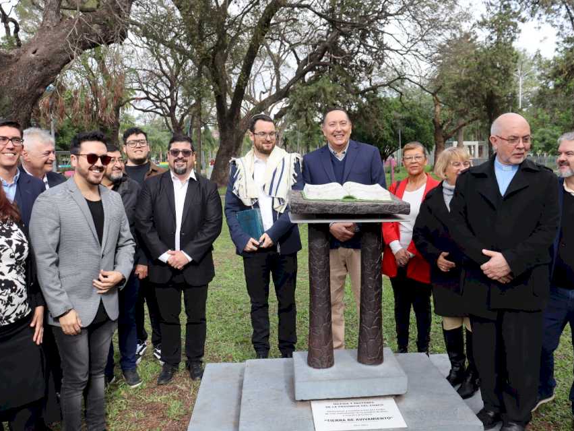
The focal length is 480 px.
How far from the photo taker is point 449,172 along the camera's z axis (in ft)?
12.9

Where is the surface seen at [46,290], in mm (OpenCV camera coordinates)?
(-1523, 475, 3063)

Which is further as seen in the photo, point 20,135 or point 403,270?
point 403,270

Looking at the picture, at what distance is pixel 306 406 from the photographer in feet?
10.3

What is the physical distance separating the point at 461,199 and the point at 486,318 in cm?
83

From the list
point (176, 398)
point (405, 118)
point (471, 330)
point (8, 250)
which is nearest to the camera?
point (8, 250)

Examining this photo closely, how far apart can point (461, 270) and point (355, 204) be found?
106 centimetres

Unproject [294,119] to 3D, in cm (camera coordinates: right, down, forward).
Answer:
(30, -368, 1837)

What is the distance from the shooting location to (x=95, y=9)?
11223 mm

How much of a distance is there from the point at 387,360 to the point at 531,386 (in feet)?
3.14

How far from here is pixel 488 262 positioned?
3.08m

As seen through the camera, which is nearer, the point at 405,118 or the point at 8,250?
the point at 8,250

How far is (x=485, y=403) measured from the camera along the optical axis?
3.32 meters

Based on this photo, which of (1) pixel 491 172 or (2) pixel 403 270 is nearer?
(1) pixel 491 172

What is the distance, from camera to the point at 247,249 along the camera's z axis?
4258 millimetres

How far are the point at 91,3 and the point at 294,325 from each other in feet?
50.4

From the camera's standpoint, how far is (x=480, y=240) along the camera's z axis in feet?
10.6

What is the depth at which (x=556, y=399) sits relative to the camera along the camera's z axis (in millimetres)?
3858

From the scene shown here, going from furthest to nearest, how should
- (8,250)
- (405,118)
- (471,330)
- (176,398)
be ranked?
(405,118) > (176,398) > (471,330) > (8,250)

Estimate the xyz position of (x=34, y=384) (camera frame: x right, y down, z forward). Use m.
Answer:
(-1.58, 1.06, 3.03)

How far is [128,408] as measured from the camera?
3939 mm

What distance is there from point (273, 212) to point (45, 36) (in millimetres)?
8440

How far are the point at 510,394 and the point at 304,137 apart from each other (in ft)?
65.6
